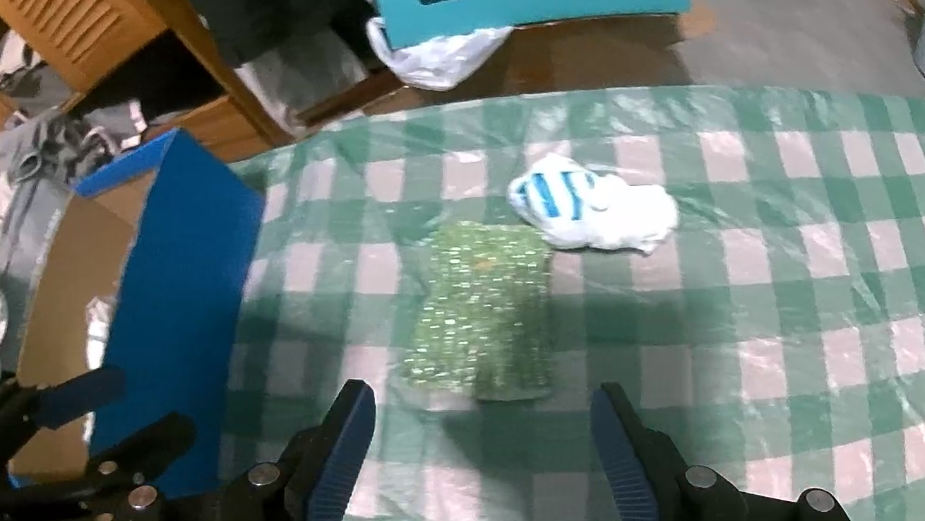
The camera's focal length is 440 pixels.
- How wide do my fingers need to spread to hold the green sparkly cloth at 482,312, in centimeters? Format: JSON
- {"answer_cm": 7.6}
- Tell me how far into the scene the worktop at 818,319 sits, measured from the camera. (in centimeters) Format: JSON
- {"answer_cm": 20.5}
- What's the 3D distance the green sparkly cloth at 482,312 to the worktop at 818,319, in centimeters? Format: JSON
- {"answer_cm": 20.8}
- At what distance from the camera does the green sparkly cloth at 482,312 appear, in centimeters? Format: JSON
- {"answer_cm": 24.7}
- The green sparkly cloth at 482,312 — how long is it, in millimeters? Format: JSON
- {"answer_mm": 107}
